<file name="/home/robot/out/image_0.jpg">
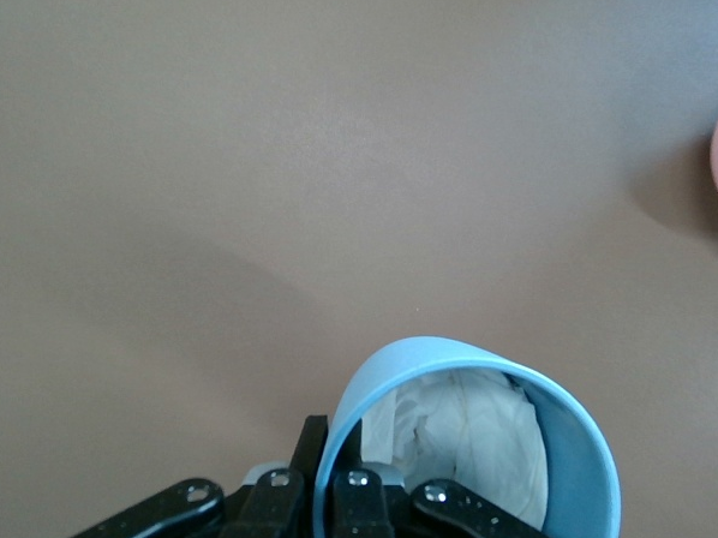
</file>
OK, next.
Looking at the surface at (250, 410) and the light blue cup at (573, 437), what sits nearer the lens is the light blue cup at (573, 437).
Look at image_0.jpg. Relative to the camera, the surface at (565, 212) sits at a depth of three hundred eleven millimetres.
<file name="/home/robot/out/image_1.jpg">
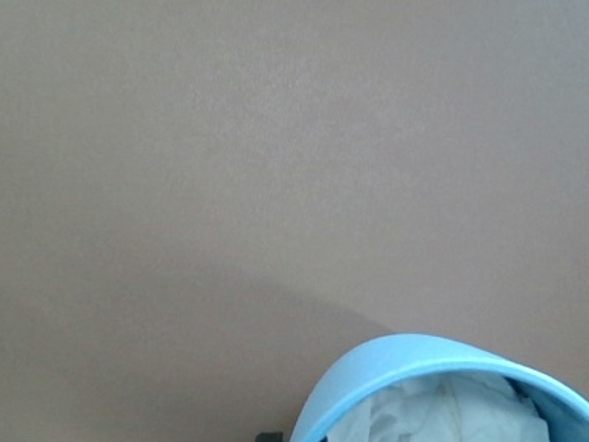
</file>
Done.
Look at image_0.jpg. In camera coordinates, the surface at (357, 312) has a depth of three hundred thirteen millimetres.
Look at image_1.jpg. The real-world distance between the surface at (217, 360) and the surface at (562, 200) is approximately one hundred forty-five millimetres.
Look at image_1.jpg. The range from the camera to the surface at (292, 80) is two hundred thirty-one millimetres.
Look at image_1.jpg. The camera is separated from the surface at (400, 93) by two hundred twenty-eight millimetres.
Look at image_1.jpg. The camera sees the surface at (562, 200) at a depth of two hundred twenty millimetres.
